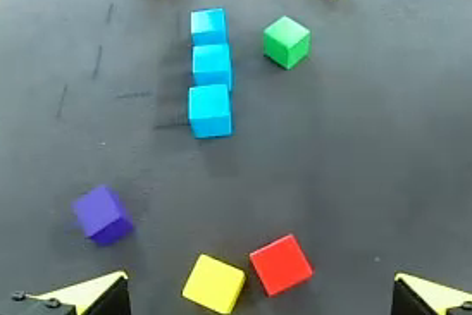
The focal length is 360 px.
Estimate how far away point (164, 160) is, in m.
0.285
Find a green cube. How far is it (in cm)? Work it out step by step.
Location: (286, 40)
Edge pixels: (270, 58), (302, 26)
Span in pixels = sqrt((302 - 270)**2 + (58 - 26)**2) = 45 px
True span ~ 4.0 cm
Depth = focal length * true span / span in pixels = 360 * 4.0 / 45 = 32.0 cm
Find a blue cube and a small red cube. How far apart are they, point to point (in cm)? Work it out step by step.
Blue cube: pixel (211, 104), depth ~ 27.4 cm
Small red cube: pixel (283, 267), depth ~ 21.7 cm
Offset across the image ~ 12.0 cm
Depth offset = 27.4 - 21.7 = 5.7 cm
Distance = sqrt(offset across the image**2 + depth offset**2) = sqrt(12.0**2 + 5.7**2) = 13.3 cm
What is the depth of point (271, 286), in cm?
21.2
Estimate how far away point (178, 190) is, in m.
0.273
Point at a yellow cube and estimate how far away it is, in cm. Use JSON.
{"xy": [214, 284], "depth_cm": 21.2}
